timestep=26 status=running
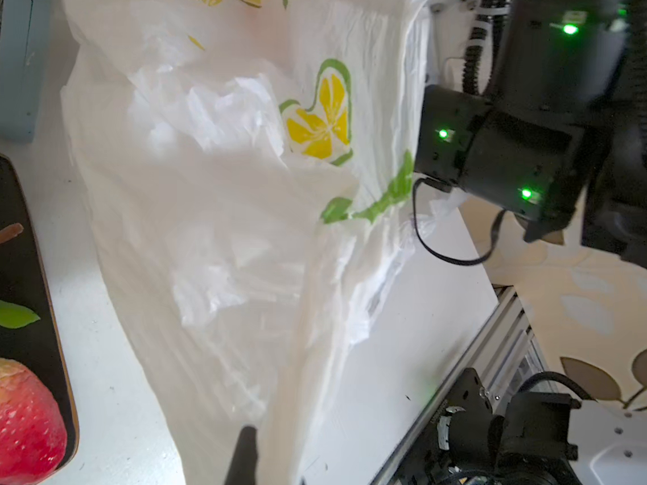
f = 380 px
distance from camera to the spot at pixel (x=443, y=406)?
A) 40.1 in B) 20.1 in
B
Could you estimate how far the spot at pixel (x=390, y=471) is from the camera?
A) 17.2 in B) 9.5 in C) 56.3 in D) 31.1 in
A
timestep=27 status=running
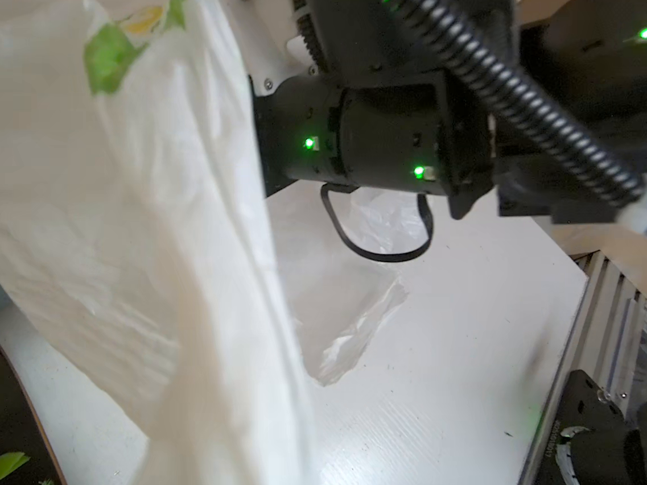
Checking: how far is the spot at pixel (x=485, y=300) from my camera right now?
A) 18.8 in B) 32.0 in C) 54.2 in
A
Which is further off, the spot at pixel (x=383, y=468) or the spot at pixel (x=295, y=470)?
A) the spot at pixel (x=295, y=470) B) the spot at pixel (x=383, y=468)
B
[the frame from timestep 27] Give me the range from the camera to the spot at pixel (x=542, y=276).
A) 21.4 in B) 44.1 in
A
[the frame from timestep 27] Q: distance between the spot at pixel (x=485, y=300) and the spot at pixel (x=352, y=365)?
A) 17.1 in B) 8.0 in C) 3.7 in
B
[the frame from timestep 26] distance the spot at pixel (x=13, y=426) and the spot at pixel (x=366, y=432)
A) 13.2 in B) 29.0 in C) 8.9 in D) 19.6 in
A
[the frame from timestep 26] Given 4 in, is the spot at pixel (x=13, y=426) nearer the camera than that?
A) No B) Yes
A
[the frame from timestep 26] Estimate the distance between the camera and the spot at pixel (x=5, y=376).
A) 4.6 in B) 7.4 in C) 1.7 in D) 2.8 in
B
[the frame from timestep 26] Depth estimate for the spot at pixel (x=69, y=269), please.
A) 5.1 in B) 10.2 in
B
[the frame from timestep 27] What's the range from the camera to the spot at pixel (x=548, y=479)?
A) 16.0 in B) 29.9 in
A
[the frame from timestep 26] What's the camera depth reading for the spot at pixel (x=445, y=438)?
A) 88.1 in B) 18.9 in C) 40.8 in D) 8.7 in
B
